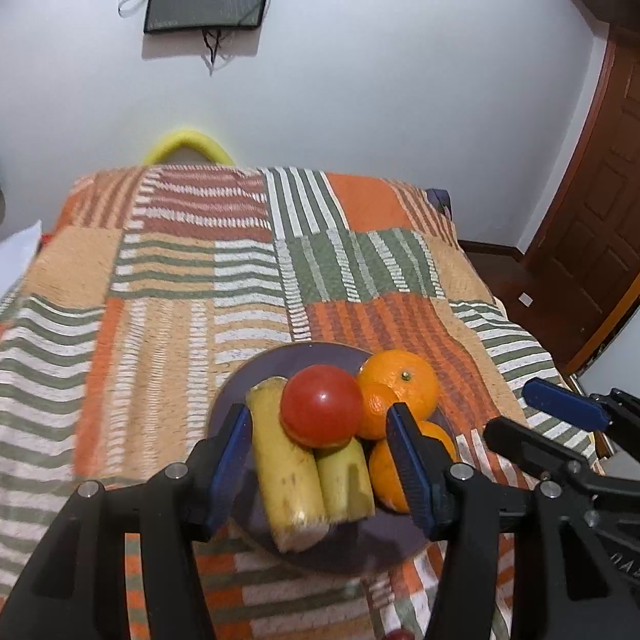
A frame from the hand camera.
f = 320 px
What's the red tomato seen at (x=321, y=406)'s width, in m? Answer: ~0.046 m
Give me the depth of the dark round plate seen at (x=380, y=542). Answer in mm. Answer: ~173 mm
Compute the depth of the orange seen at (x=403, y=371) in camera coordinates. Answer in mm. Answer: ~223 mm
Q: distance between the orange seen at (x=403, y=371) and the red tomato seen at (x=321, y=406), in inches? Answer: ~3.4 in
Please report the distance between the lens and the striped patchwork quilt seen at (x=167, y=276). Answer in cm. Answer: ~31.0 cm
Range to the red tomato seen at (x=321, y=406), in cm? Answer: ~16.3 cm
